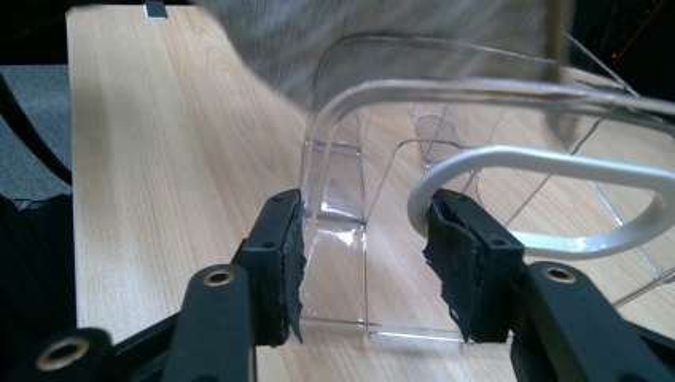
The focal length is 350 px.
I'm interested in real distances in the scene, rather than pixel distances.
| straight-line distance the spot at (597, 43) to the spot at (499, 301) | 201.9 cm |
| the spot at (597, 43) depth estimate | 157.3 cm |
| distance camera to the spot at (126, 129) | 26.4 cm |
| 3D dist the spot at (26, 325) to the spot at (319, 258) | 19.9 cm |
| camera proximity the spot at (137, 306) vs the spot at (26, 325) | the spot at (137, 306) |
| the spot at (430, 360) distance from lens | 18.2 cm |
